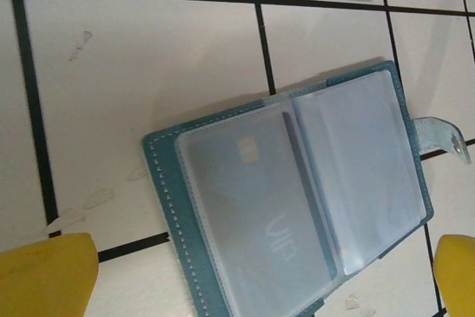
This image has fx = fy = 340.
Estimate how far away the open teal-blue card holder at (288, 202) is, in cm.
17.0
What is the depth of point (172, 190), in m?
0.14
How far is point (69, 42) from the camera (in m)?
0.12
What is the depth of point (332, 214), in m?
0.17
